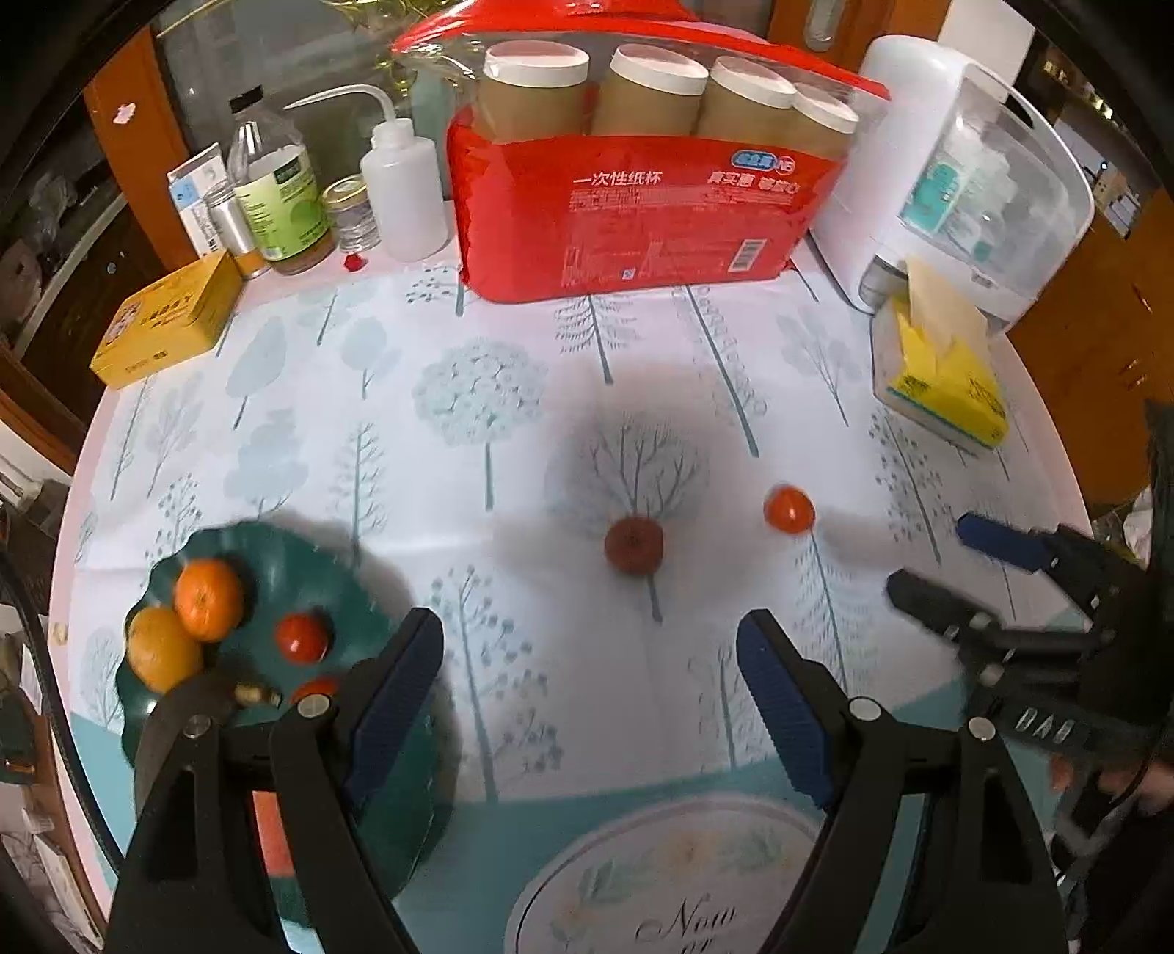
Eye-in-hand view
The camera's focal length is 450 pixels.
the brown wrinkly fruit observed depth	22.2 centimeters
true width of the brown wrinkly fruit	2.9 centimeters
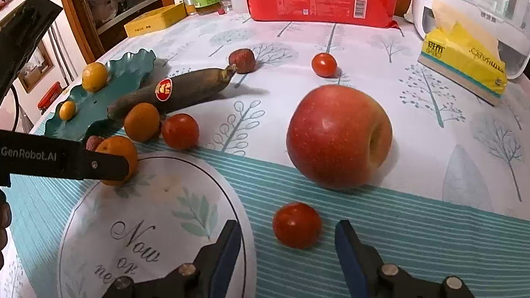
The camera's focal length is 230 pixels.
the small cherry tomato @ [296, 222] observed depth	12.3 centimeters
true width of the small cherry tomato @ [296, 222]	2.8 centimeters
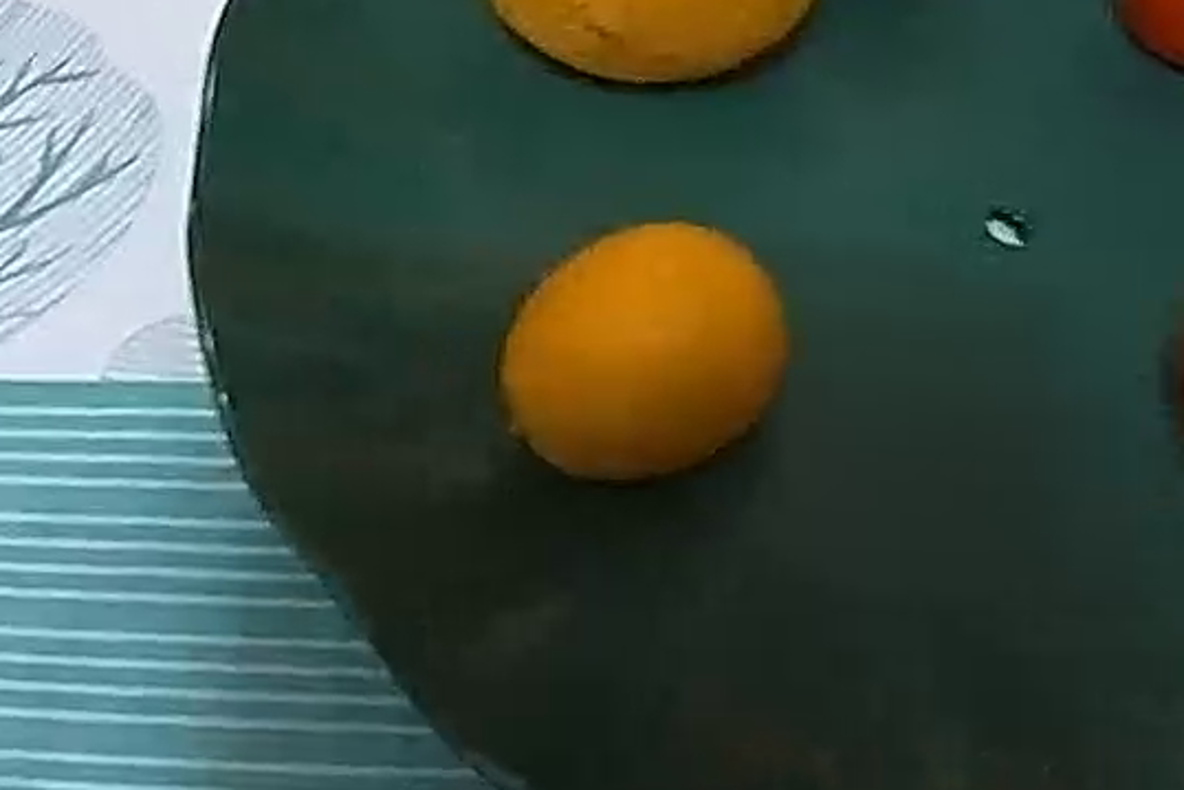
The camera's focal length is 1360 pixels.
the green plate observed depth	18.3 centimeters
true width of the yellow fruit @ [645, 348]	3.7 centimeters
